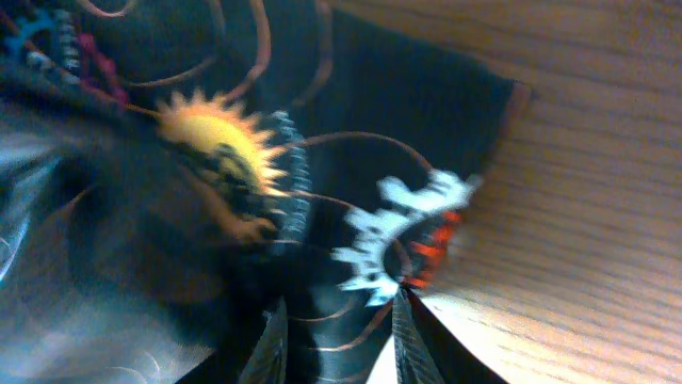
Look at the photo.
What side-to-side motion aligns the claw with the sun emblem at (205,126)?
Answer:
Left by 4 cm.
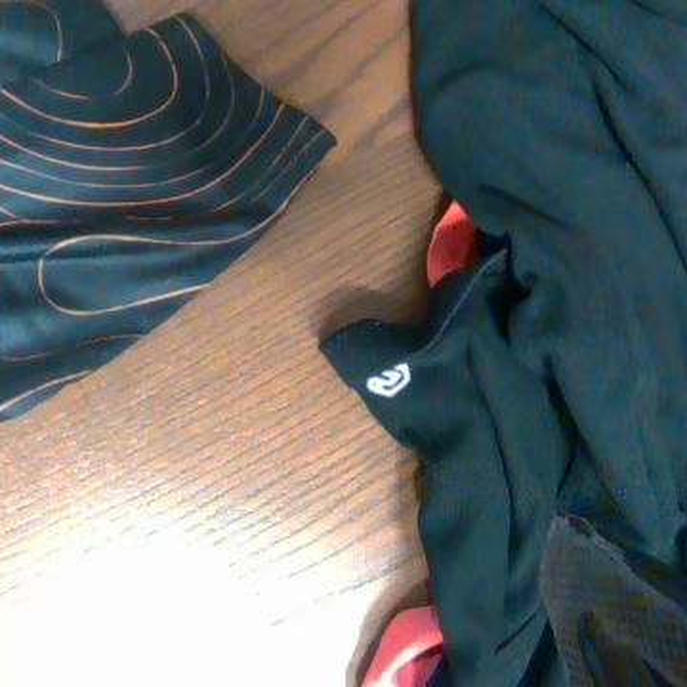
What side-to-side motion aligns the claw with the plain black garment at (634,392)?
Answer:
Right by 14 cm.
